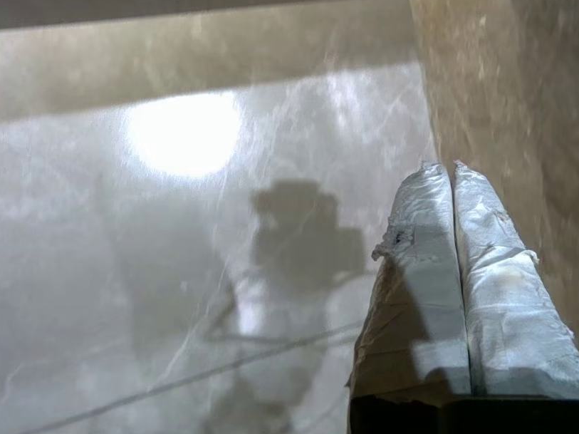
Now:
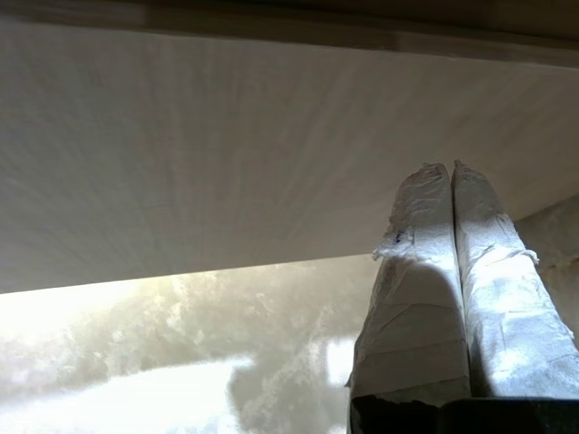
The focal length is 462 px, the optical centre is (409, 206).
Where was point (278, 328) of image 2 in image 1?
[294, 43]
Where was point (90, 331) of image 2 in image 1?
[123, 38]
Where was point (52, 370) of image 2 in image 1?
[100, 72]
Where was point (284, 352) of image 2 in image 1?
[303, 66]
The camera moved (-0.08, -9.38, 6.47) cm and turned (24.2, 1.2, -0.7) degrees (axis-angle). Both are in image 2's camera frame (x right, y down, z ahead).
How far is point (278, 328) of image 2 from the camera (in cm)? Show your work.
Same point in image 1: (294, 43)
Lens distortion: small
Without the rotation = (294, 43) rotated by (-24.2, -1.2, 0.7) degrees = (291, 243)
Disparity in y = 243 - 328 = -85 px
Pixels from centre = 243 - 206 = 37 px
Depth = (focal length · move down - pixels from centre · move ahead) / disparity = (462 · (-9.38) - 37 · 6.47) / (-85) = (-4333.56 - 239.39) / (-85) = -4572.95 / (-85) = 53.8 cm
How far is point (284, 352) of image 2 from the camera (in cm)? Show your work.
Same point in image 1: (303, 66)
Lens distortion: small
Without the rotation = (303, 66) rotated by (-24.2, -1.2, 0.7) degrees = (297, 264)
Disparity in y = 264 - 352 = -88 px
Pixels from centre = 264 - 206 = 58 px
Depth = (focal length · move down - pixels from centre · move ahead) / disparity = (462 · (-9.38) - 58 · 6.47) / (-88) = (-4333.56 - 375.26) / (-88) = -4708.82 / (-88) = 53.5 cm
